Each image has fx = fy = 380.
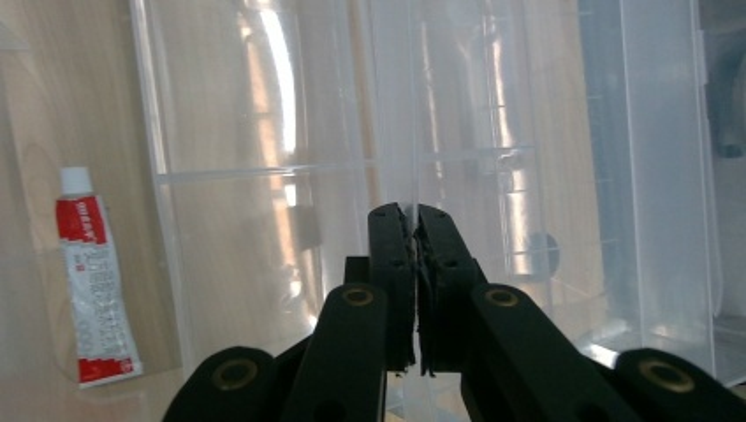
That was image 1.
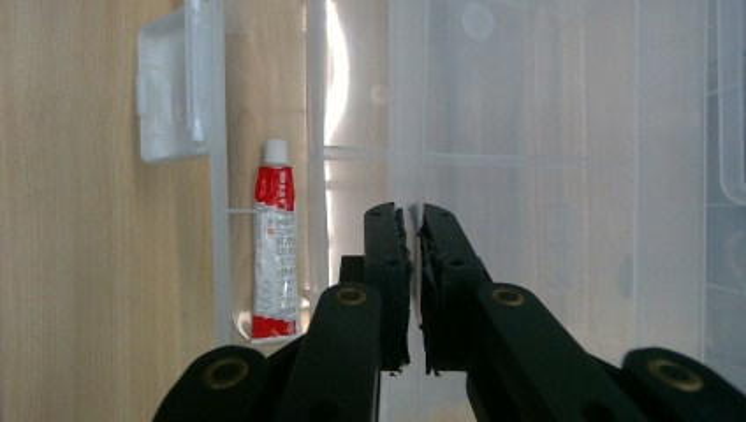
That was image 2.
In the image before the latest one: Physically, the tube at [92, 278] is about 5.1 inches in length.
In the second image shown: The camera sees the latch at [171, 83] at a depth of 7.2 inches.
